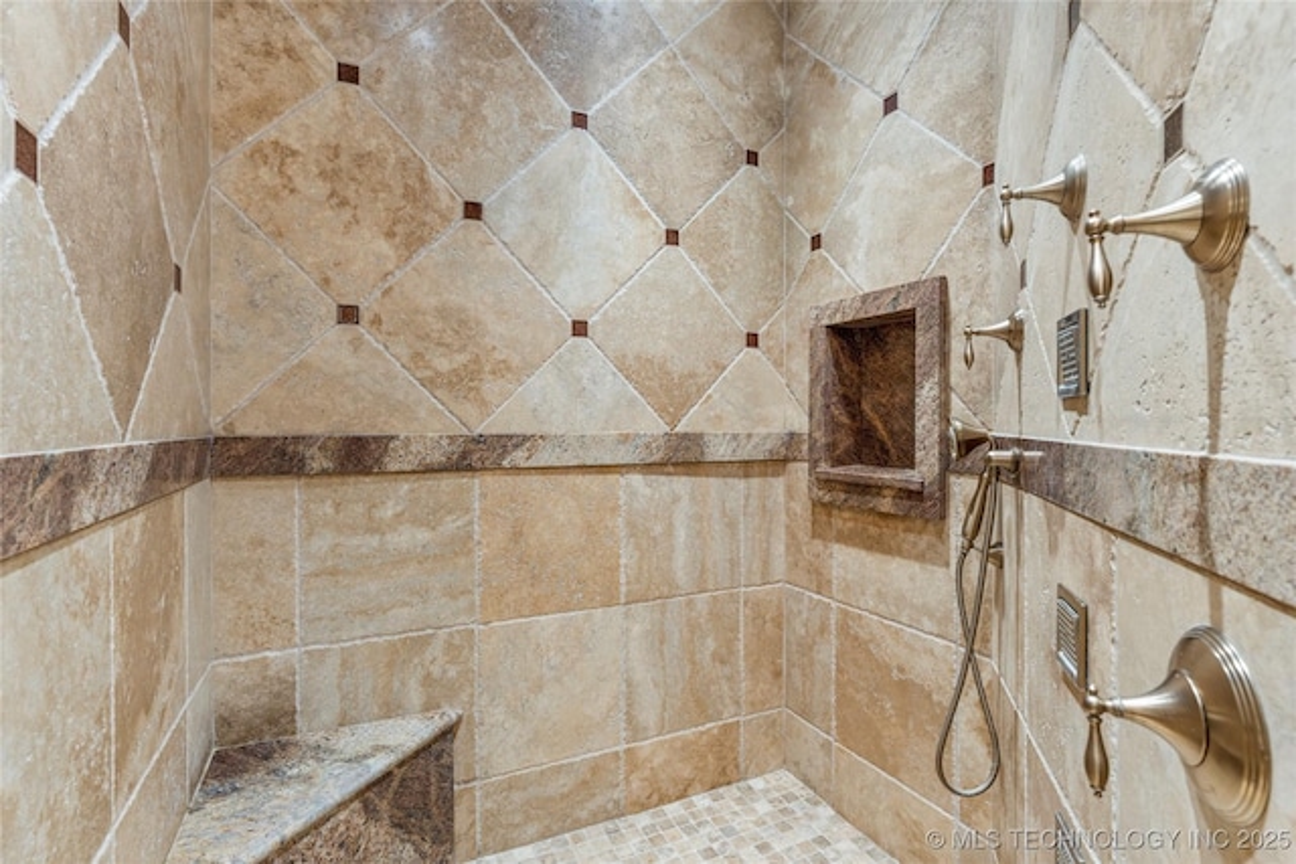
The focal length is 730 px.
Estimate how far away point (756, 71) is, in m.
1.994
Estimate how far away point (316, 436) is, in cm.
151.6
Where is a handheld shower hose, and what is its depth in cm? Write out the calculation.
Pixel: (968, 622)
Opposite edges: (960, 796), (989, 460)
Span in the image = sqrt((989 - 960)^2 + (796 - 460)^2) = 337 px
Real span ≈ 65.1 cm
Depth = focal length * real span / span in the image = 730 * 65.1 / 337 = 141.0 cm
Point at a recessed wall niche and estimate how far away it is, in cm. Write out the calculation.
Pixel: (881, 401)
Opposite edges: (877, 510), (885, 288)
Span in the image = sqrt((885 - 877)^2 + (510 - 288)^2) = 222 px
Real span ≈ 55.8 cm
Depth = focal length * real span / span in the image = 730 * 55.8 / 222 = 183.5 cm
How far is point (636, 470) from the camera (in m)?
1.832
